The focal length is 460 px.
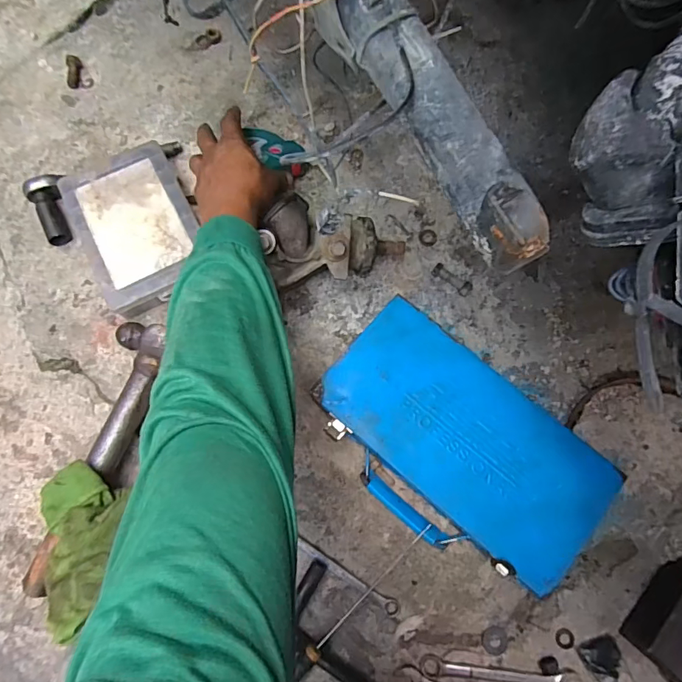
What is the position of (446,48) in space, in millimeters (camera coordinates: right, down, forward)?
(156, -433, 683)

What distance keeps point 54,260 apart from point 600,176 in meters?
0.61

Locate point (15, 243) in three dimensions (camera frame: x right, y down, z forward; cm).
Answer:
(-42.4, -12.7, 60.1)

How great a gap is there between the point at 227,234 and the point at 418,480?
1.000 feet

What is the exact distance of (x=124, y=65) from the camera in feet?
2.28

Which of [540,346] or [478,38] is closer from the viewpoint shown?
[540,346]

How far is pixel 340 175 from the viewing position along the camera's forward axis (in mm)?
624

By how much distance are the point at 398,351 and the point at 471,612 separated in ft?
0.95

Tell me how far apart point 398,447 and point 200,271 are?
26.4cm

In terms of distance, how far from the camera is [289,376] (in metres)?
0.34

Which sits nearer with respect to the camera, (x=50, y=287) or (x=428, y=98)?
(x=428, y=98)

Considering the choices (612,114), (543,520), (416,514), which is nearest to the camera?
(612,114)

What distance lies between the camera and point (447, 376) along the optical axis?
1.641ft

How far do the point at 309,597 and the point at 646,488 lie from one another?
39.5 centimetres

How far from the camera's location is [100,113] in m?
0.67

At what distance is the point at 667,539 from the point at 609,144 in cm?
25.4

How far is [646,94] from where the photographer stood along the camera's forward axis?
225mm

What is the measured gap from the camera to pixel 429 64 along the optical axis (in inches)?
10.63

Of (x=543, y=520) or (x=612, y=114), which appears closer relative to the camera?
(x=612, y=114)

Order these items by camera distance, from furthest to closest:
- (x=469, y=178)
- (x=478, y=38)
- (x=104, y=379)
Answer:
1. (x=478, y=38)
2. (x=104, y=379)
3. (x=469, y=178)

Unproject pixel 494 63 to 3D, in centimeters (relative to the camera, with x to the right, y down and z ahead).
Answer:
(22.5, -40.7, 67.6)

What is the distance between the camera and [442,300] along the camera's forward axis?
578 millimetres

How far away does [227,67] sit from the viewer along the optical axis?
685 millimetres
